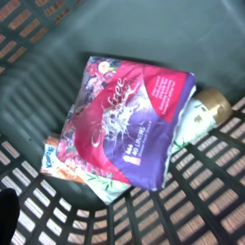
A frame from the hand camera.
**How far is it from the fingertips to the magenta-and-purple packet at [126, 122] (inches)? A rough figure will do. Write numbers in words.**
Five inches

